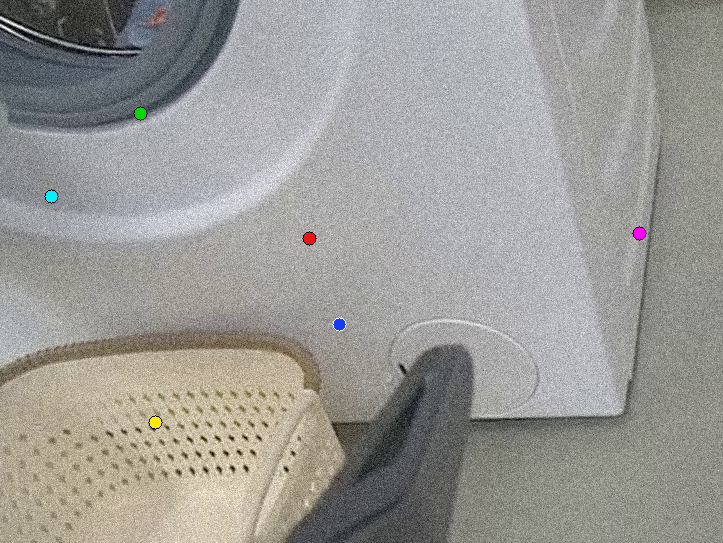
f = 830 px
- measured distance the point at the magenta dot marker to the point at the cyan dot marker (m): 0.420
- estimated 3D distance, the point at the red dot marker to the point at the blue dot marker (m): 0.076
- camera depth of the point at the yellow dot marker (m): 0.681
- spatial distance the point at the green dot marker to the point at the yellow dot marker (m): 0.248
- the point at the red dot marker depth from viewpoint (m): 0.539
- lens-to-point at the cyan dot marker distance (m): 0.607
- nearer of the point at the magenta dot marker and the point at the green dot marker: point at the green dot marker
